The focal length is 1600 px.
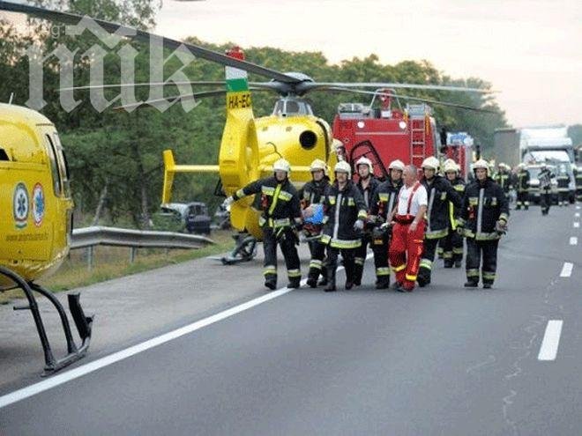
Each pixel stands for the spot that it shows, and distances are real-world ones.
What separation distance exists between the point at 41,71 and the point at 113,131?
3.57m

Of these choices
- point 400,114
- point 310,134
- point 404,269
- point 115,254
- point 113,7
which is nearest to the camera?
point 404,269

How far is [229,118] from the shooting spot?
24.4 meters

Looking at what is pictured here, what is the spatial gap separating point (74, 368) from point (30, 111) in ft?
8.01

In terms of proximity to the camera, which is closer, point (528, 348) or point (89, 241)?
point (528, 348)

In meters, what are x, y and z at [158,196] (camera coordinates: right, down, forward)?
(-5.34, -0.85, 64.50)

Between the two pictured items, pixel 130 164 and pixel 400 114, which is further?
pixel 130 164

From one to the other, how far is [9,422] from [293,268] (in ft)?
37.3

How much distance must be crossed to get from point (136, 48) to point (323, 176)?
42803 millimetres

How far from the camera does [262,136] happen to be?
91.9 feet

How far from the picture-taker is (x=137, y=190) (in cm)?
6425

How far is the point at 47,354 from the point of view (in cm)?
1297

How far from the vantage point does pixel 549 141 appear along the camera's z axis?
253 feet

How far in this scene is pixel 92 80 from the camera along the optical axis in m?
60.1

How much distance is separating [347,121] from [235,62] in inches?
789

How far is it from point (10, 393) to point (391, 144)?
2256 centimetres

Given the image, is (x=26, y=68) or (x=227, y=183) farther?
(x=26, y=68)

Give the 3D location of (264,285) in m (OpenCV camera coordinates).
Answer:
(-0.36, 0.93, 21.89)

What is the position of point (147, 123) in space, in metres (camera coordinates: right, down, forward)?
(-5.50, -3.62, 61.53)

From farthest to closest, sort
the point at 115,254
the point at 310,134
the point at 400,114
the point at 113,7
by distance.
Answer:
the point at 113,7 > the point at 115,254 > the point at 400,114 > the point at 310,134

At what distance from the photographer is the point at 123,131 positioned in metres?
60.9

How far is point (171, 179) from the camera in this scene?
2798cm

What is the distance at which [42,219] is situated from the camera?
45.6 feet
